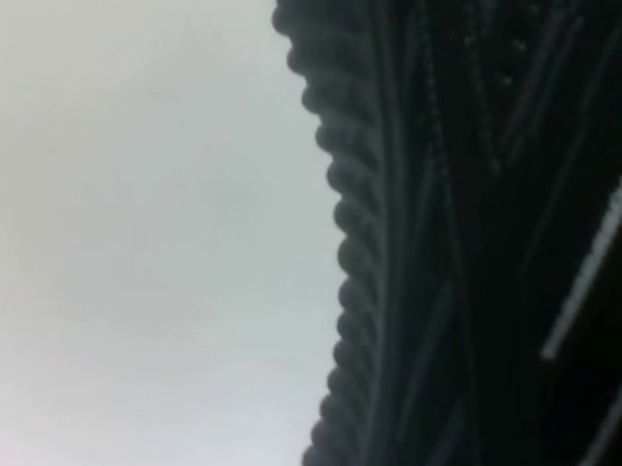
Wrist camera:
The point at column 198, row 302 has a depth from the camera of 14.4 inches.
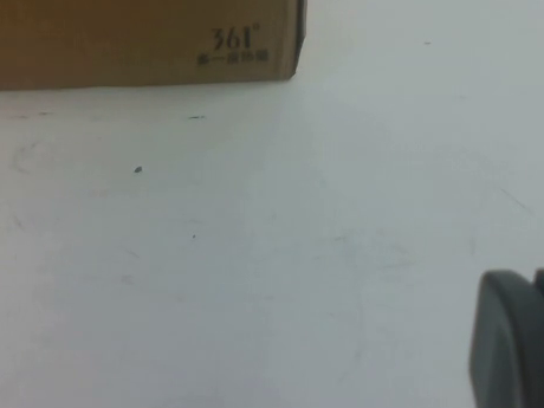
The point at column 445, row 196 has a depth from the camera of 12.6 inches.
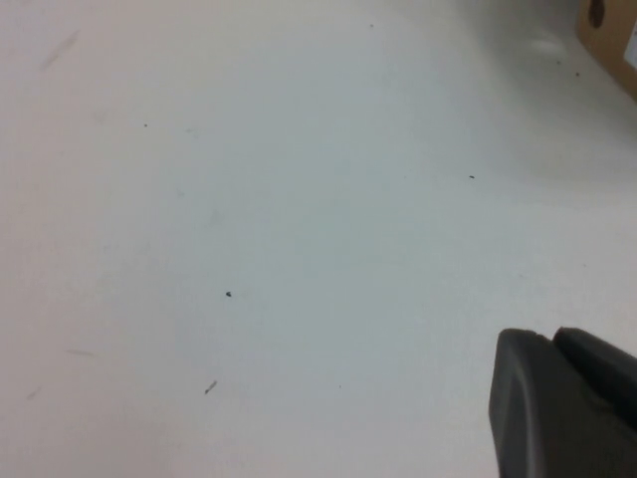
The point at column 165, row 162 has a depth from the camera of 13.9 inches.
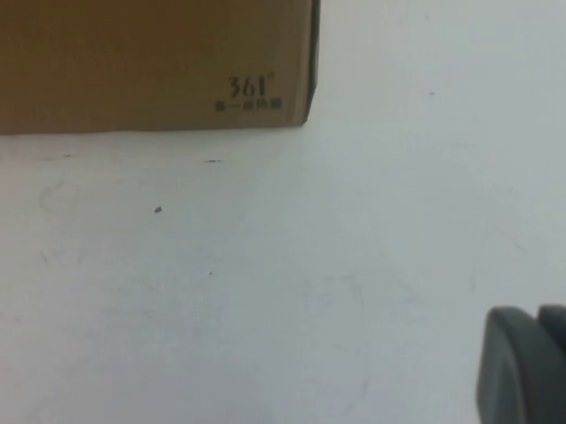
The point at column 342, row 296 has a depth from the camera of 11.4 inches.
